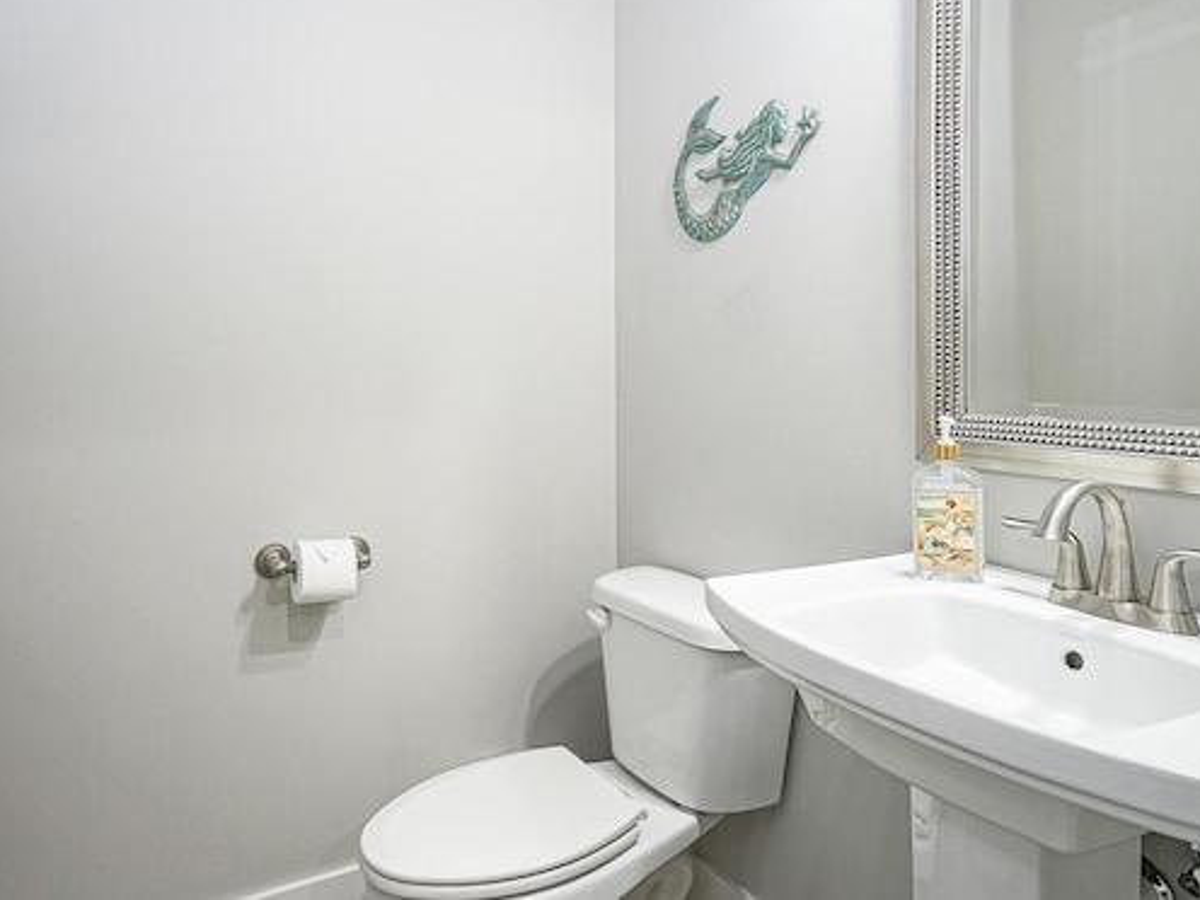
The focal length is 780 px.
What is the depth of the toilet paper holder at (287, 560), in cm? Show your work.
Edges: (253, 563), (372, 552)
Real size: about 23.8 cm
Apparent size = sqrt((372 - 253)^2 + (563 - 552)^2) = 120 px
Depth = focal length * real size / apparent size = 780 * 23.8 / 120 = 154.7 cm
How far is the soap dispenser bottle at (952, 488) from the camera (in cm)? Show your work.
Edges: (946, 414), (949, 579)
Real size: about 22.1 cm
Apparent size = sqrt((949 - 946)^2 + (579 - 414)^2) = 165 px
Depth = focal length * real size / apparent size = 780 * 22.1 / 165 = 104.5 cm
